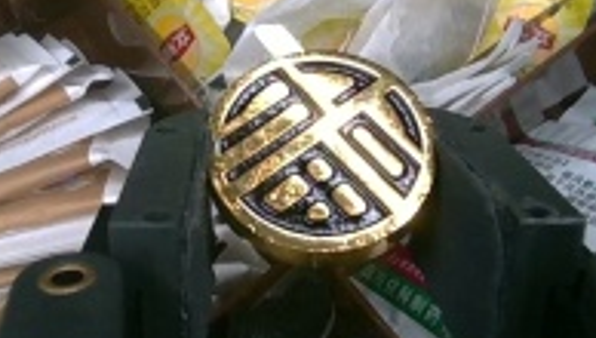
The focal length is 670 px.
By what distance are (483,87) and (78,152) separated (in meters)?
0.089

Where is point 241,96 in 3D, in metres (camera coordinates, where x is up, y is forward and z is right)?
(0.011, 0.101, -0.009)

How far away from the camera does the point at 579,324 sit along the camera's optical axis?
0.073 meters

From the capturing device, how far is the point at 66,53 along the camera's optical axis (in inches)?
6.64

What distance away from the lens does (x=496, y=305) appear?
0.077m

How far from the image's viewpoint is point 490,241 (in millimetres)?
78

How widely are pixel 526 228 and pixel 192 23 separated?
11.0 centimetres

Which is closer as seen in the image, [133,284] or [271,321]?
[133,284]

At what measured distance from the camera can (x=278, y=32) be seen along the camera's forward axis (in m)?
0.145

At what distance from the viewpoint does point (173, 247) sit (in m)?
0.072

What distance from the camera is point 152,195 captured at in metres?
0.078

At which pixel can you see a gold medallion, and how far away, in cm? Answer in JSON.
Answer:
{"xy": [321, 155], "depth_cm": 9.3}

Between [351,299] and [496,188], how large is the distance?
0.051m

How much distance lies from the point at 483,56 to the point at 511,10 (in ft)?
0.073

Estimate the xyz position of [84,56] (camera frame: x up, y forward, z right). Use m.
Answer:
(0.029, 0.168, -0.055)

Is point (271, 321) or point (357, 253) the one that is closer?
point (357, 253)

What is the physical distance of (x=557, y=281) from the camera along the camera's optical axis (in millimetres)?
75

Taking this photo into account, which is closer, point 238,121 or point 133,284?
point 133,284
